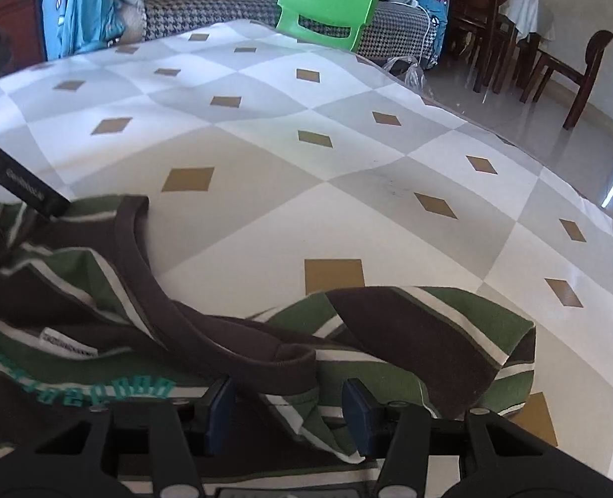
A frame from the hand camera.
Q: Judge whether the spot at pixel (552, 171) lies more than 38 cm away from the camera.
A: Yes.
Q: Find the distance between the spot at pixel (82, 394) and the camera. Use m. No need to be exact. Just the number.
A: 0.15
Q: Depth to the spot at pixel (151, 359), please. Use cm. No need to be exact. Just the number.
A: 17
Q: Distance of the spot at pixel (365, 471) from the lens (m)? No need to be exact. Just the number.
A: 0.15
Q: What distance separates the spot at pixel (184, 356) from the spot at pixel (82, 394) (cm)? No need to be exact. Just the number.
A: 6
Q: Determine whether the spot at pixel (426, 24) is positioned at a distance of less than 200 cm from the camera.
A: Yes.
